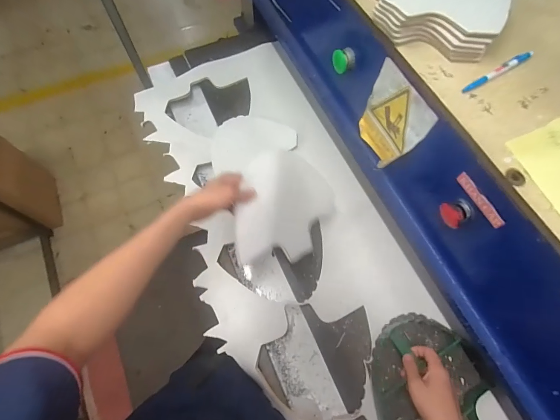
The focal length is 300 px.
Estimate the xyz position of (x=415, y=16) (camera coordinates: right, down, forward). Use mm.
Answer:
(188, -269, 423)

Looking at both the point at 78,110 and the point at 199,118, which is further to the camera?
the point at 78,110

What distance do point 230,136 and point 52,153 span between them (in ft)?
5.348

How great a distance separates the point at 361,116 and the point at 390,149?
0.297 feet

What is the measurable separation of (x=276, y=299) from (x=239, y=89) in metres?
0.552

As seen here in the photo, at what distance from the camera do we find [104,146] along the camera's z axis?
1885mm

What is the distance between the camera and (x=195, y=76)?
2.814ft

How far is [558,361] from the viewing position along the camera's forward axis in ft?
1.261

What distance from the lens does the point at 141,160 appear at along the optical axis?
1896mm

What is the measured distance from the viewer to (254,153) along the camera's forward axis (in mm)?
729

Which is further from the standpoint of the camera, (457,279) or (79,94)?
(79,94)

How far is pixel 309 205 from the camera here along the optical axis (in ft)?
2.009

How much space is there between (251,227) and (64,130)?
192.3 cm

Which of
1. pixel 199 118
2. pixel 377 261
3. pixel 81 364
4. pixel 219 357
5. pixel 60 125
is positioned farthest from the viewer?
pixel 60 125

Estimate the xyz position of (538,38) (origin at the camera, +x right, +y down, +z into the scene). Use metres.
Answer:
(0.399, -0.264, 0.470)

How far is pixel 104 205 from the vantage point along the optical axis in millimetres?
1787

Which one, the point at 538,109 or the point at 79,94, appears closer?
the point at 538,109

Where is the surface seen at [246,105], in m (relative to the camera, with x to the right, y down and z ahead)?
(-0.088, -0.276, 0.803)

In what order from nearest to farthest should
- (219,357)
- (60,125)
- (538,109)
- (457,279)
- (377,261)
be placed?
(538,109)
(457,279)
(219,357)
(377,261)
(60,125)

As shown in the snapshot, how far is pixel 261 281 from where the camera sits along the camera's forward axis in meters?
0.662

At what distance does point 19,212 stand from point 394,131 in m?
1.736

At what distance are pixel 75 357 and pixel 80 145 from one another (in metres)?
1.912

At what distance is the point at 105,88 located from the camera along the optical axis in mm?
1954
